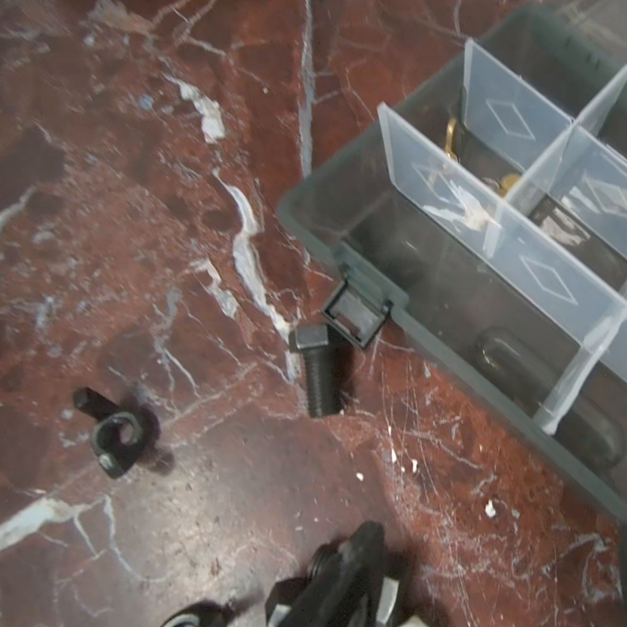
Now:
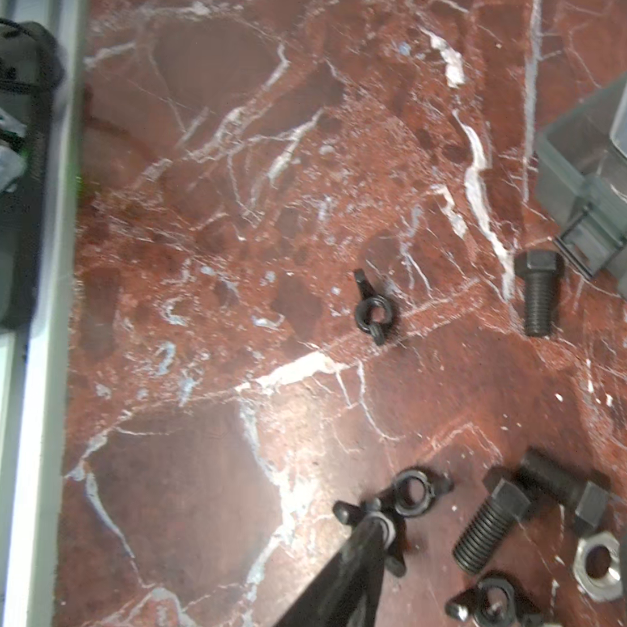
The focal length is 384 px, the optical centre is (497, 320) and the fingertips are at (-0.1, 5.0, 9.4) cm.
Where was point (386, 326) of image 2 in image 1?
[133, 447]
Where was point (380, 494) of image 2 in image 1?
out of view
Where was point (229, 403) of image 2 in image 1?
out of view
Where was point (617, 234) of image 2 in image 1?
[380, 300]
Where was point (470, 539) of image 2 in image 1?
out of view
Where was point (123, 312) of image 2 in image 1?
out of view
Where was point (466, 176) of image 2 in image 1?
[234, 244]
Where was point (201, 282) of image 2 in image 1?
out of view
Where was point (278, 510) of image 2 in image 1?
out of view
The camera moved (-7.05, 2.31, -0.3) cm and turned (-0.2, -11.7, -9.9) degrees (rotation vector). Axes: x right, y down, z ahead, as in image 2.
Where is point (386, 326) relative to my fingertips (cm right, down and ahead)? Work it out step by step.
Same point in image 1: (133, 447)
Lens distortion: small
Without the rotation = (133, 447) rotated by (0.2, 11.7, 9.9) degrees = (246, 378)
Disparity in x = 246 - 386 = -140 px
Pixels from centre = 246 - 497 = -251 px
Depth = (focal length · move right - pixels from centre · move ahead) / disparity = (384 · (-7.05) - (-251) · (-0.3)) / (-140) = (-2707.2 - 75.3) / (-140) = -2782.5 / (-140) = 19.9 cm
Right of the camera = (x - centre x) · depth / focal length = (386 - 497) · 19.9 / 384 = -5.8 cm
Down from the camera = (y - centre y) · depth / focal length = (326 - 320) · 19.9 / 384 = 0.3 cm
Offset = (right, down, depth) - fingertips = (-5.8, 0.3, 19.9) - (-0.1, 5.0, 9.4) = (-5.7, -4.7, 10.5) cm
Between the fingers? no
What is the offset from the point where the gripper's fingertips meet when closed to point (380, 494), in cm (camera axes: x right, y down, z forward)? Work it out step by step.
Same point in image 1: out of view, so can't triangulate
Depth by eye ≈ 17.2 cm
Right of the camera ≈ -5.2 cm
Down from the camera ≈ 7.3 cm
Offset = (right, down, depth) - fingertips = (-5.2, 7.3, 17.2) - (-0.1, 5.0, 9.4) = (-5.1, 2.3, 7.8) cm
Between the fingers? no
